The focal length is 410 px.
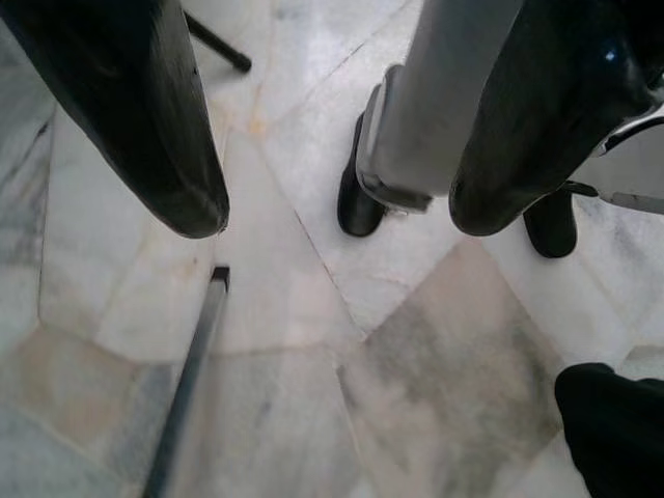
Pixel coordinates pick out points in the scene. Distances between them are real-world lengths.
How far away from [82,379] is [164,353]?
0.409 ft

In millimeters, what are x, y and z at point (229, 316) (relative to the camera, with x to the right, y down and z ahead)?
(-150, 87, 609)

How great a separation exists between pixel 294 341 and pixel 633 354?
20.96 inches

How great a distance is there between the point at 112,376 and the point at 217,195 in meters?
0.617

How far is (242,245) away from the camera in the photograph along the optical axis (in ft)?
2.018

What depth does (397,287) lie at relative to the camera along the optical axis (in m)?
0.625

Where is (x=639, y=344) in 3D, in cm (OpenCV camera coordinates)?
(48.8, 13.7, 64.2)

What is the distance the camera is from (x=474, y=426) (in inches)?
24.46

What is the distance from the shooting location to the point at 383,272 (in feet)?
2.051

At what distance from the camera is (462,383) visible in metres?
0.620

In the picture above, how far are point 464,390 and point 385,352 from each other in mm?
134

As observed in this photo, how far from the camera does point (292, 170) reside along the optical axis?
622 millimetres

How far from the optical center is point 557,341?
2.071 ft

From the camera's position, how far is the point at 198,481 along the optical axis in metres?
0.591

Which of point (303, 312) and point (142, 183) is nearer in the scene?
point (142, 183)

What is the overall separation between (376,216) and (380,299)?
0.411 feet

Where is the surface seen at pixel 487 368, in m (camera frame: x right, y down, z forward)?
(0.238, 0.168, 0.624)

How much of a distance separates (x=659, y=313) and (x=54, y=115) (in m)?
0.992

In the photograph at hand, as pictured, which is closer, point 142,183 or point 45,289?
point 142,183

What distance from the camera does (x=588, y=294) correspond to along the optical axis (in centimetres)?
64.0

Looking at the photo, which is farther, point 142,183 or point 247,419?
point 247,419
